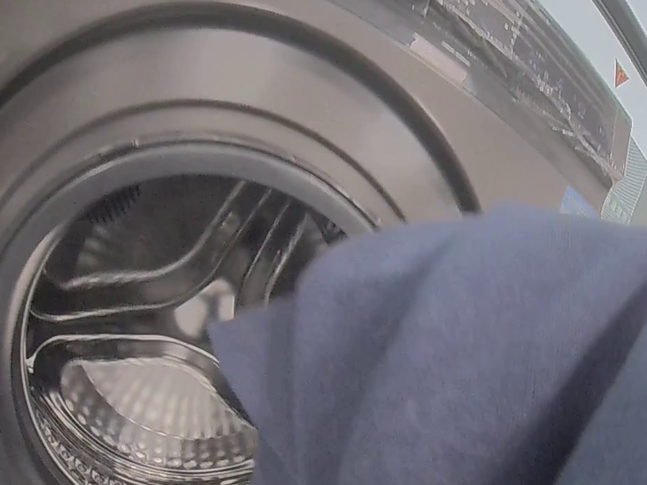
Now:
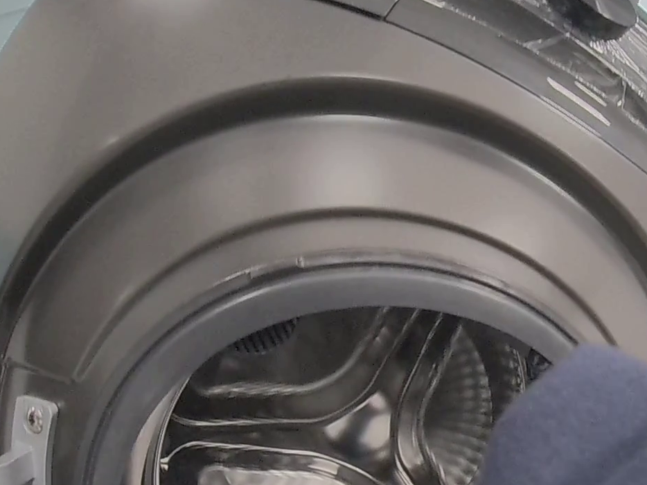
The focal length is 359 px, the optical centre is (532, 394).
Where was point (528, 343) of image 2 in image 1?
[314, 205]
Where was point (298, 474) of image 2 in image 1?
[152, 361]
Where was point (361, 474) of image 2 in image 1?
[209, 358]
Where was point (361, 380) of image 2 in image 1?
[209, 264]
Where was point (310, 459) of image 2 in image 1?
[162, 344]
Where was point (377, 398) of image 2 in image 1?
[223, 280]
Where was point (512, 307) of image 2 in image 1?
[300, 176]
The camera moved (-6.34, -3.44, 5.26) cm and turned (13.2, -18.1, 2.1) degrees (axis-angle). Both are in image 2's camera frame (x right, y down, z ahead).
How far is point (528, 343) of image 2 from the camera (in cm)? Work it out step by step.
In image 1: (314, 205)
Lens distortion: too large to triangulate
Depth ≈ 17.0 cm
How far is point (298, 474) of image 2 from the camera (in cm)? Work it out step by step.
In image 1: (152, 361)
Lens distortion: too large to triangulate
Depth ≈ 38.2 cm
